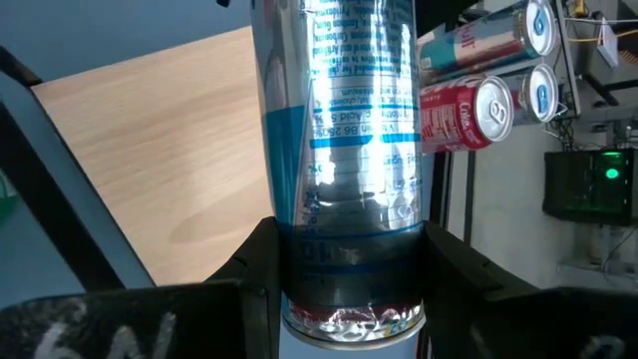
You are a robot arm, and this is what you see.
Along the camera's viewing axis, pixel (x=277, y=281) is eight centimetres out.
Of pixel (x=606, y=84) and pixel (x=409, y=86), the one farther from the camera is pixel (x=606, y=84).
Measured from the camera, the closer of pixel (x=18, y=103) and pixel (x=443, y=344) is pixel (x=443, y=344).
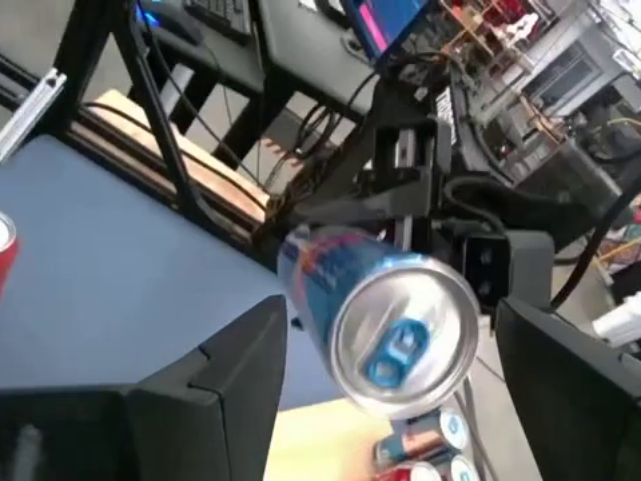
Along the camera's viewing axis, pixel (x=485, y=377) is two hundred sixty-two centimetres out.
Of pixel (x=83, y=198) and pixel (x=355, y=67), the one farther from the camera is pixel (x=355, y=67).
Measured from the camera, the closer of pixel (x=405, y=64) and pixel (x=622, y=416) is pixel (x=622, y=416).
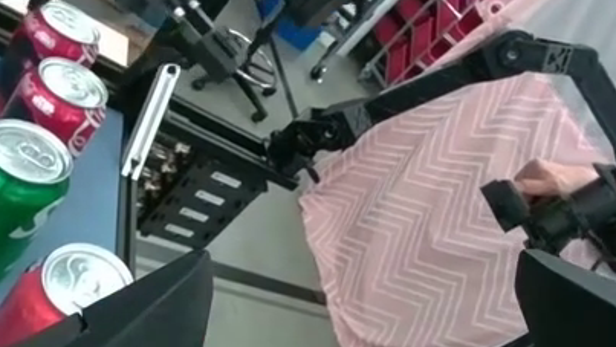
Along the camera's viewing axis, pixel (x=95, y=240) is forty-seven centimetres out.
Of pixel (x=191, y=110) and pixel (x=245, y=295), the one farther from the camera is pixel (x=245, y=295).
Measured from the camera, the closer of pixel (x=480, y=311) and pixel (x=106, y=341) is pixel (x=106, y=341).
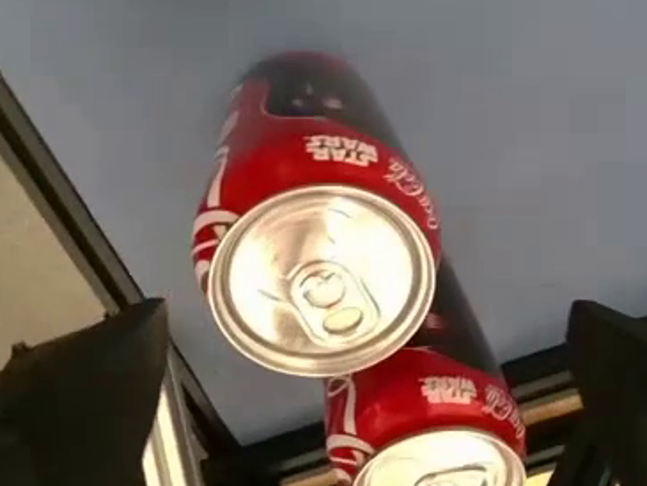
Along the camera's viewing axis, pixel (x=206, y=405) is twenty-nine centimetres out.
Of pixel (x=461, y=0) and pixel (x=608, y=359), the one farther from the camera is pixel (x=461, y=0).
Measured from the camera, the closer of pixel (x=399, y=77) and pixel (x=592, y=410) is pixel (x=592, y=410).
